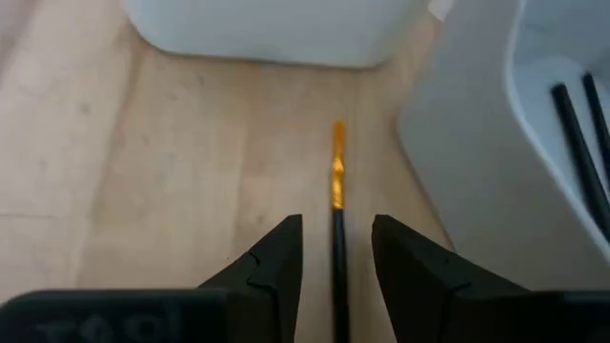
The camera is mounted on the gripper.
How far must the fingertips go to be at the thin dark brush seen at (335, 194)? 13 mm
